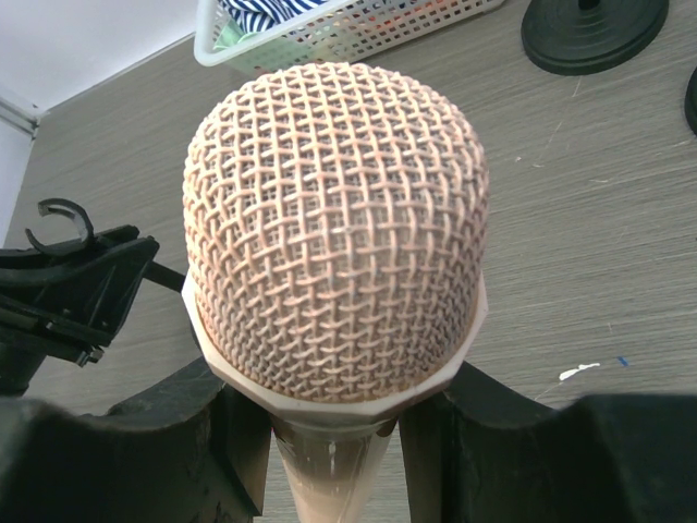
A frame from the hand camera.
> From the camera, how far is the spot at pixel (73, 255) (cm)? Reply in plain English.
The distance from the camera to the spot at pixel (73, 255) is 32.6 cm.
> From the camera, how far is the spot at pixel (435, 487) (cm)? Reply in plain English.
The distance from the camera to the spot at pixel (435, 487) is 7.5 cm.
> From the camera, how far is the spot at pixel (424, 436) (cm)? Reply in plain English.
The distance from the camera to the spot at pixel (424, 436) is 8.5 cm.
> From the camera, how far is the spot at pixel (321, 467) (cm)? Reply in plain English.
The distance from the camera to the spot at pixel (321, 467) is 10.0 cm.
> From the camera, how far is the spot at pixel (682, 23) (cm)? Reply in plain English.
The distance from the camera to the spot at pixel (682, 23) is 37.2 cm.
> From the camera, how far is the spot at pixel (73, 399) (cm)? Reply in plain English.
The distance from the camera to the spot at pixel (73, 399) is 55.2 cm.
